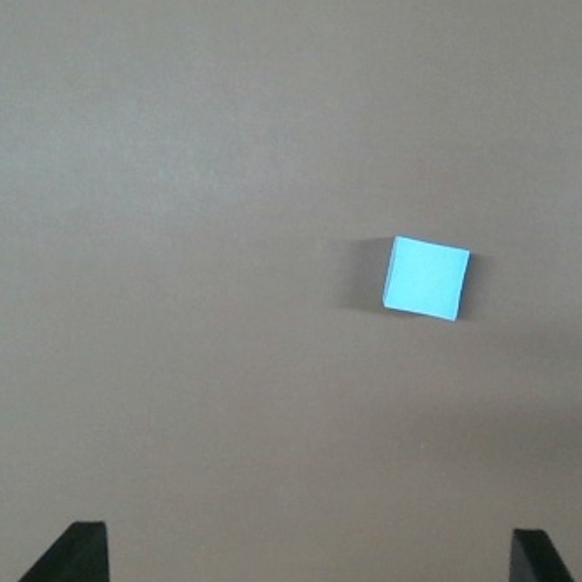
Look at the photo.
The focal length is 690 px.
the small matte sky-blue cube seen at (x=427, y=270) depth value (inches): 22.4
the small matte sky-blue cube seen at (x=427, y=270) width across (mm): 60
